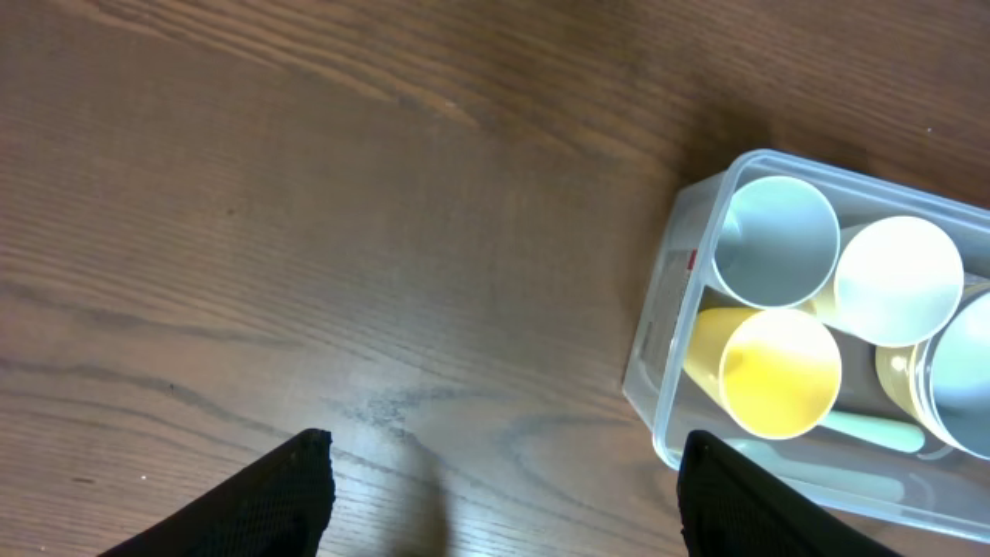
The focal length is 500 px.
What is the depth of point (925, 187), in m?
0.380
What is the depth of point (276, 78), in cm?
34.1
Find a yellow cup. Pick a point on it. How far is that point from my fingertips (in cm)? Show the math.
Where the fingertips would meet: at (493, 456), depth ≈ 9.5 cm
Yellow cup: at (764, 361), depth ≈ 32.1 cm
Forward = object depth − fingertip depth = 32.1 − 9.5 = 22.6 cm
Right of the fingertips ≈ 17.2 cm
Down from the fingertips ≈ 1.9 cm
Total distance = √(forward² + right² + down²) = √(22.6² + 17.2² + 1.9²) = 28.5 cm
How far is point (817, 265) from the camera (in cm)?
29.1
